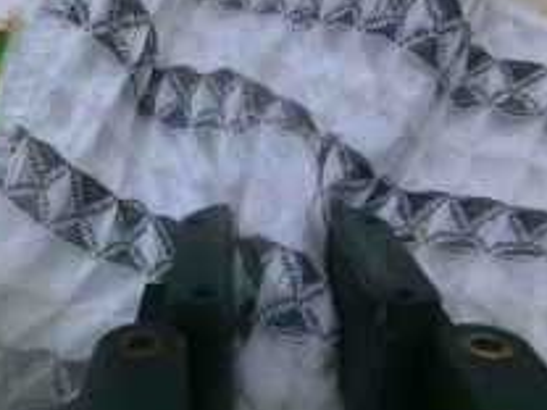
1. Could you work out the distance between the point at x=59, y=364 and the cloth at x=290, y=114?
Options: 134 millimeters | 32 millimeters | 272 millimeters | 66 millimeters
66 millimeters
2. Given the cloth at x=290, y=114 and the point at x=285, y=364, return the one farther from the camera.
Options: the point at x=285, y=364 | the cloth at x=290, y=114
the cloth at x=290, y=114
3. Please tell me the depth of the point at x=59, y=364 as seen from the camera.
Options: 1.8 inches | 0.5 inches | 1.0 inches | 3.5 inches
3.5 inches
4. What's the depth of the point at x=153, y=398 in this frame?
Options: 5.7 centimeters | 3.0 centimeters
5.7 centimeters
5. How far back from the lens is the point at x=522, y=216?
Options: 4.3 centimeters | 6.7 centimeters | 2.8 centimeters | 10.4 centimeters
10.4 centimeters
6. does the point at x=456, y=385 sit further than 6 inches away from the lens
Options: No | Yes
No
